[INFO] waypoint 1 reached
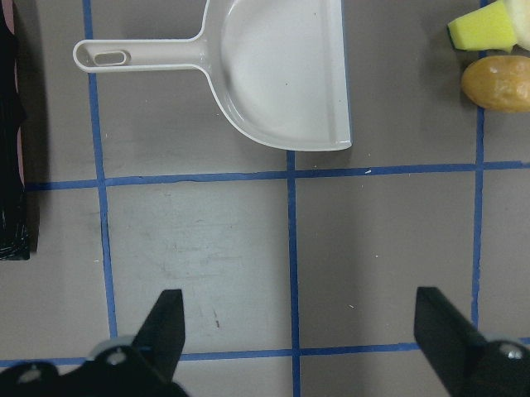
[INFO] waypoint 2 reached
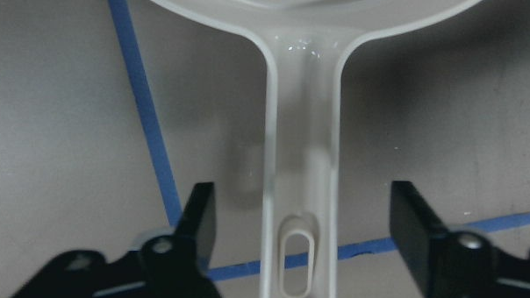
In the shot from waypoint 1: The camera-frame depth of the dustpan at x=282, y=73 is 18.4 inches.
